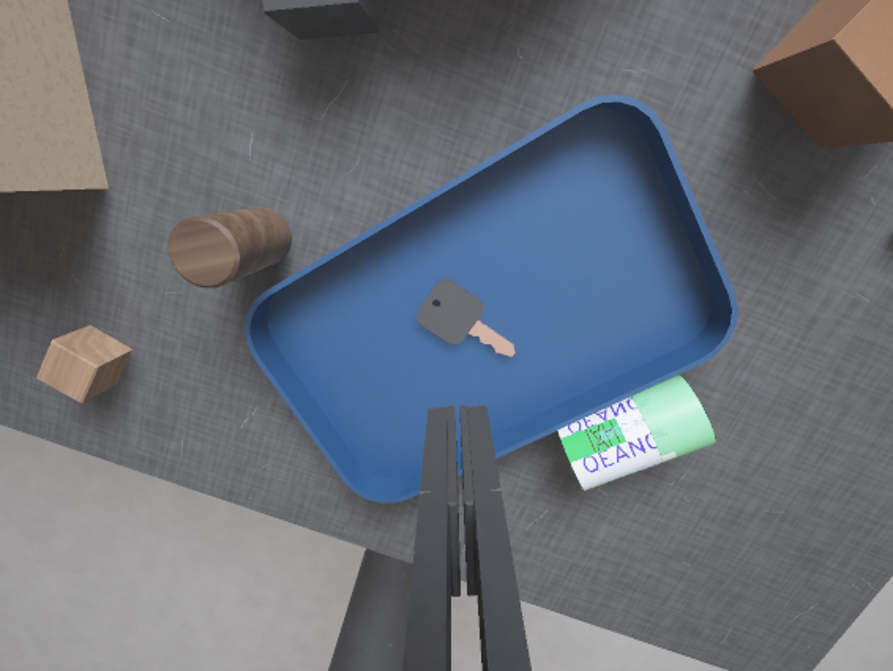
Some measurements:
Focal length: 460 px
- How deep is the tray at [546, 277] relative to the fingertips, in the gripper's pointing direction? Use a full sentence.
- The fingertips would come level with the tray at [546, 277] after a forward move of 0.105 m.
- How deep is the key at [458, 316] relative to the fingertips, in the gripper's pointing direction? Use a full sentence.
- The fingertips would come level with the key at [458, 316] after a forward move of 0.105 m.
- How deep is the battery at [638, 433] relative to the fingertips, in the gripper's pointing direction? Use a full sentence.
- The fingertips would come level with the battery at [638, 433] after a forward move of 0.077 m.
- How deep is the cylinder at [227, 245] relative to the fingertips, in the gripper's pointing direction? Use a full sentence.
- The fingertips would come level with the cylinder at [227, 245] after a forward move of 0.065 m.
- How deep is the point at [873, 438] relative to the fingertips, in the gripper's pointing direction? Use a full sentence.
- The fingertips would come level with the point at [873, 438] after a forward move of 0.099 m.
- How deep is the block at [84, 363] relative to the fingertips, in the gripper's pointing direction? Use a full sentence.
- The fingertips would come level with the block at [84, 363] after a forward move of 0.100 m.
